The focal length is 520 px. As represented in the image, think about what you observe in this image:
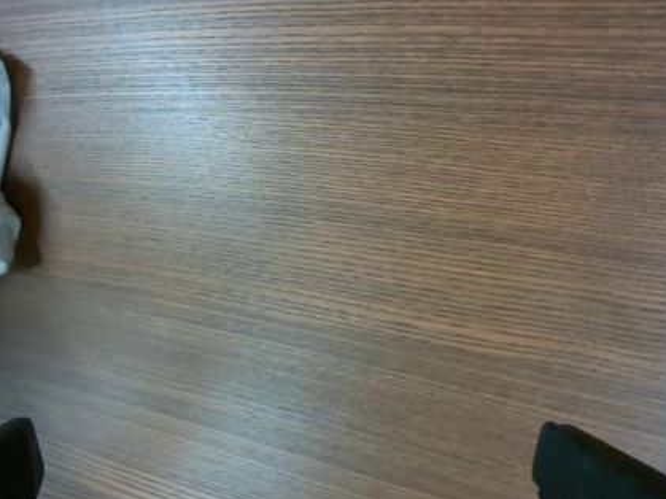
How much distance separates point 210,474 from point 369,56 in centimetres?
25.0

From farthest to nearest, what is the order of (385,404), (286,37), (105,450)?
(105,450) → (385,404) → (286,37)

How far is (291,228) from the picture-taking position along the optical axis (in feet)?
0.84

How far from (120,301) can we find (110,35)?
0.15m

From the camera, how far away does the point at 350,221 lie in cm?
24.7

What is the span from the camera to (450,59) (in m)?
0.22

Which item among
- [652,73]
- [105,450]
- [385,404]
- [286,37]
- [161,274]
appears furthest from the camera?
[105,450]

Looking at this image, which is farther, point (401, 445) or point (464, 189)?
point (401, 445)

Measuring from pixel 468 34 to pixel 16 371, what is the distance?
0.35 m

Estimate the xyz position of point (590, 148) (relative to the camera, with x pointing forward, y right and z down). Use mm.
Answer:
(212, 102, -40)

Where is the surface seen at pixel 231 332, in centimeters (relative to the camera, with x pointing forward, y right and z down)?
(28.0, -5.6, 4.6)

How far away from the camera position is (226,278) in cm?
27.4

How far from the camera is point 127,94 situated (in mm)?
269

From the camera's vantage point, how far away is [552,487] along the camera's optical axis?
0.302ft

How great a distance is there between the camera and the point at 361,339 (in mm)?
258

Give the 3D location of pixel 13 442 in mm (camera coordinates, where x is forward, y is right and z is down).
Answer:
(81, -53, 32)

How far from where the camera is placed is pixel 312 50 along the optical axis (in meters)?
0.24

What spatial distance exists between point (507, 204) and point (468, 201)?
1.6cm

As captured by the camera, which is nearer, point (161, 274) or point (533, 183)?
point (533, 183)

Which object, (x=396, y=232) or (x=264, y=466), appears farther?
(x=264, y=466)

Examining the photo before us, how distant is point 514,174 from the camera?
0.22 metres

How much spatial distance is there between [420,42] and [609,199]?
100mm

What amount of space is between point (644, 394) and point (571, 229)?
7.7 cm
